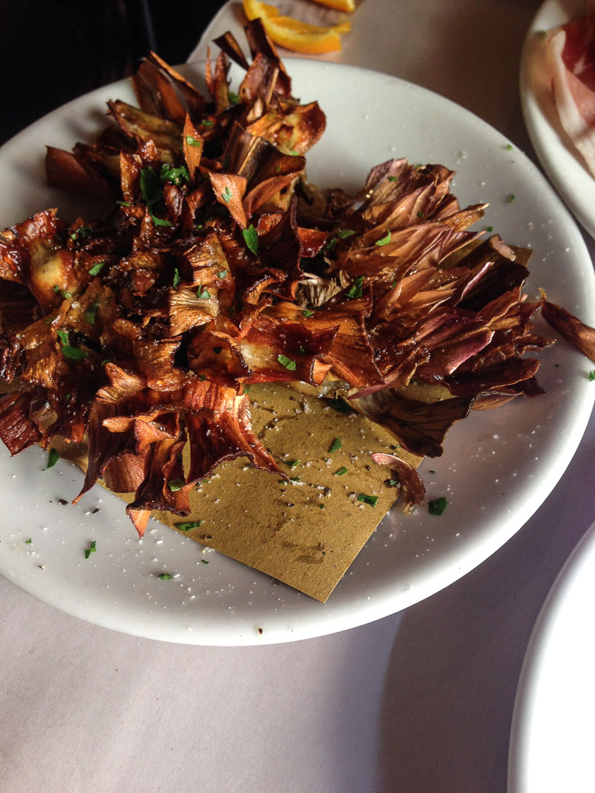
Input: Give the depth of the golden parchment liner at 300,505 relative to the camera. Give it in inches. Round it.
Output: 13 in
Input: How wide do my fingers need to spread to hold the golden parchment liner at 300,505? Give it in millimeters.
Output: 105 mm
